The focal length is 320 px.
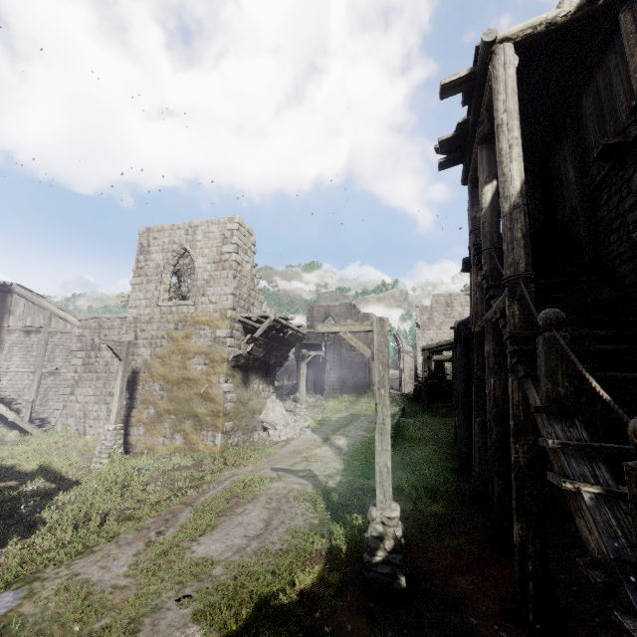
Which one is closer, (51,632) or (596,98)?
(51,632)

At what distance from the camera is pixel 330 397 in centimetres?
3247

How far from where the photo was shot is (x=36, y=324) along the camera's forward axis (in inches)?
894

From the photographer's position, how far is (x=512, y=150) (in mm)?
5988

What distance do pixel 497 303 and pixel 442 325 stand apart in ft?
99.9

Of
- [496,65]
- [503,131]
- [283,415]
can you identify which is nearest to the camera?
[503,131]

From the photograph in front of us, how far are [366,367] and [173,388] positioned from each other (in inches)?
985

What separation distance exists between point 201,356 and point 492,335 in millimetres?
12125

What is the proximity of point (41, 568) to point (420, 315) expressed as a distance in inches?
1590

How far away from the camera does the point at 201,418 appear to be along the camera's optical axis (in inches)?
560

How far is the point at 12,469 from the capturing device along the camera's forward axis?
1288 cm

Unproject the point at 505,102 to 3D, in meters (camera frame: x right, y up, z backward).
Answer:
(3.66, 4.25, -6.25)

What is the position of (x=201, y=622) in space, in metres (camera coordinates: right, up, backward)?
(-1.66, -4.31, -4.51)

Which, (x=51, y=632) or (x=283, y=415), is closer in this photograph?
(x=51, y=632)

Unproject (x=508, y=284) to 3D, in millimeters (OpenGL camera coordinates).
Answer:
(3304, 598, -5551)

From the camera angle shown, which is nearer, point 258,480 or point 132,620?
point 132,620

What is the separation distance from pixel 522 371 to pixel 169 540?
24.9 feet

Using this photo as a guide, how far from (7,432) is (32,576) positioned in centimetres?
2159

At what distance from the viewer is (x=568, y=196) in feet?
28.0

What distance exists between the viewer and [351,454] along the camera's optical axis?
1362cm

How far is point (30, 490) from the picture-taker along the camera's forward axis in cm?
1072

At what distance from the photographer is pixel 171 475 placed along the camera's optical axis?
37.6 feet

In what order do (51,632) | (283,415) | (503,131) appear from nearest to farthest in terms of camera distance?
(51,632)
(503,131)
(283,415)
